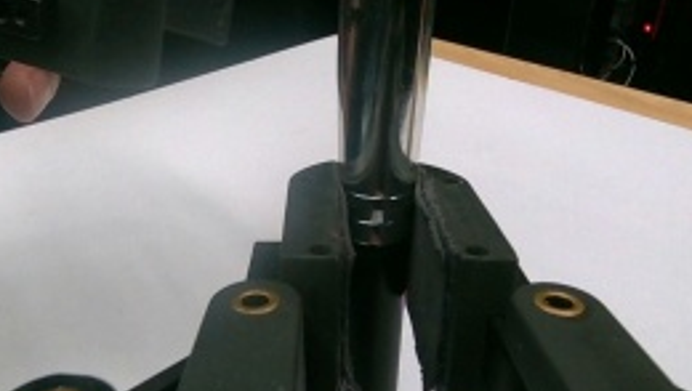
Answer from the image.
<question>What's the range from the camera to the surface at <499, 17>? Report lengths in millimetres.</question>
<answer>Around 1456 millimetres.</answer>
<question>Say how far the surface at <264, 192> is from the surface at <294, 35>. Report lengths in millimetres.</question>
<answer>Somewhere around 1172 millimetres.</answer>
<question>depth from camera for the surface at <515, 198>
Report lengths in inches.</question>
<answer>Maybe 12.9 inches.</answer>
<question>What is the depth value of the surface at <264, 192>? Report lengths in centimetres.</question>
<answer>Estimated at 34.0 centimetres.</answer>
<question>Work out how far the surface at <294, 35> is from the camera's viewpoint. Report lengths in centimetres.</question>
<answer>143.9 centimetres from the camera.</answer>
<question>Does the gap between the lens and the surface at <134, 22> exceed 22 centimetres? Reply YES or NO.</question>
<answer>NO</answer>
